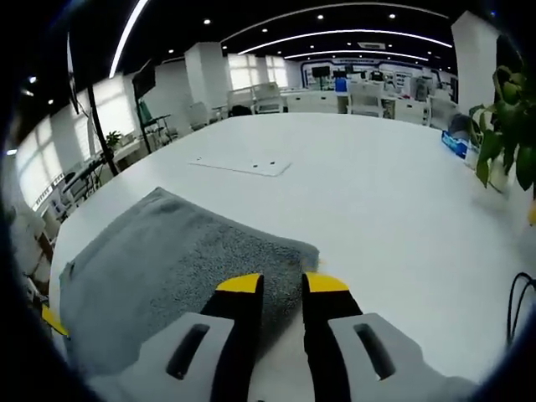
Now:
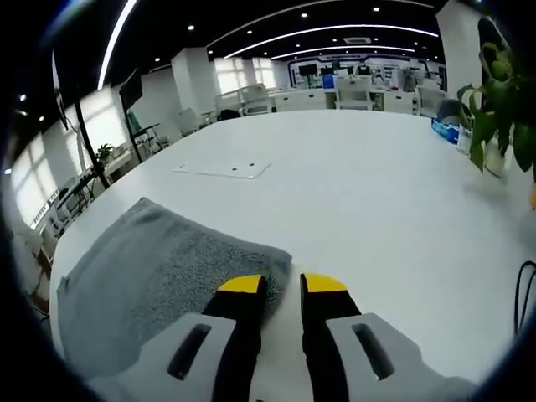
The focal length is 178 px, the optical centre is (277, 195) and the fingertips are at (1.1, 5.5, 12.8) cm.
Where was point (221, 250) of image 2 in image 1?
[250, 244]
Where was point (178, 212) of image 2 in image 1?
[199, 204]
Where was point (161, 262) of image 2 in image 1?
[185, 253]
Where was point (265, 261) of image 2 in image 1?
[296, 255]
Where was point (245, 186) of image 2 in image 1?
[266, 183]
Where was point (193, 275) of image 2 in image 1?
[221, 267]
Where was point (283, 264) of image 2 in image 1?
[312, 258]
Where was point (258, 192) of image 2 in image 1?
[281, 190]
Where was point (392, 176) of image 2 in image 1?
[404, 185]
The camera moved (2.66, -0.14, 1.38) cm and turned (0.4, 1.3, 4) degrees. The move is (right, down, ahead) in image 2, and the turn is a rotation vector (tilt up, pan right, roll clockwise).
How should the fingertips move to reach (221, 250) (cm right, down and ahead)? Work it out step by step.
Match in image 1: (250, 244)
Lens distortion: too large to triangulate
Estimated depth ≈ 16.4 cm
Right of the camera ≈ -5.5 cm
Down from the camera ≈ 5.5 cm
Offset = (right, down, depth) − fingertips = (-5.5, 5.5, 16.4) − (1.1, 5.5, 12.8) = (-6.6, 0.0, 3.6) cm
If I closed now, would that point be between the fingertips? no
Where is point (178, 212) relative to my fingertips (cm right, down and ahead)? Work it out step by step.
Match in image 1: (199, 204)
Lens distortion: too large to triangulate
Estimated depth ≈ 24.3 cm
Right of the camera ≈ -15.2 cm
Down from the camera ≈ 2.6 cm
Offset = (right, down, depth) − fingertips = (-15.2, 2.6, 24.3) − (1.1, 5.5, 12.8) = (-16.3, -2.9, 11.5) cm
If I closed now, would that point be between the fingertips? no
